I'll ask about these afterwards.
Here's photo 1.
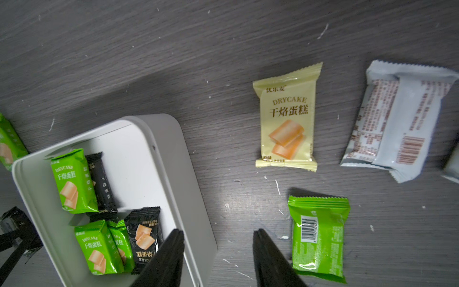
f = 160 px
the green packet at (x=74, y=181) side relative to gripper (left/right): left
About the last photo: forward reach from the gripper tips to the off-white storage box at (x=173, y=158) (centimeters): 6.7
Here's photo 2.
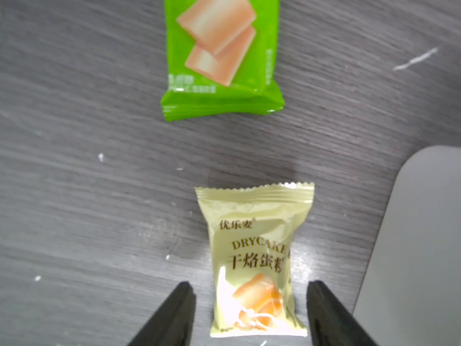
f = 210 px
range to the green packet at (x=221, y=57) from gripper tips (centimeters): 9.7
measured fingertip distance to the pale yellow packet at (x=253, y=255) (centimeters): 1.7
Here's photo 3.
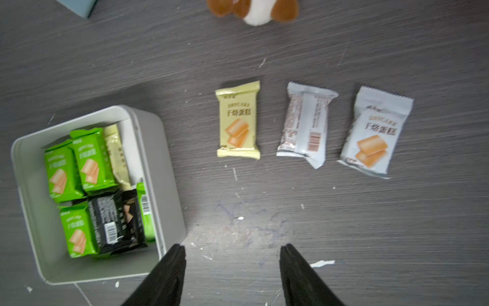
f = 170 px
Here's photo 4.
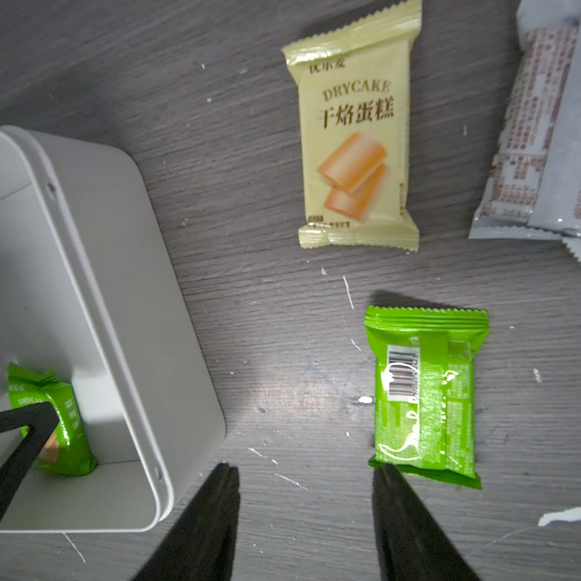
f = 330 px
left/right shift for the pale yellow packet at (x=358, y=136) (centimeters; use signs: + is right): 1.6
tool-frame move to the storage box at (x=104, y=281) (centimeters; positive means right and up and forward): (-9.0, 3.0, 6.1)
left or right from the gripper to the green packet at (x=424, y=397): right
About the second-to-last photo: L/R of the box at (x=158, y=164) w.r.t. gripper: left
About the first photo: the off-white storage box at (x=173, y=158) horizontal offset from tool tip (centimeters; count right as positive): -4.8
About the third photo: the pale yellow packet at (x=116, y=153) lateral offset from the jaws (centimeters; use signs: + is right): -17.4
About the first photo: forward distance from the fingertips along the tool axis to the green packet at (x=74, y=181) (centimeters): 8.8
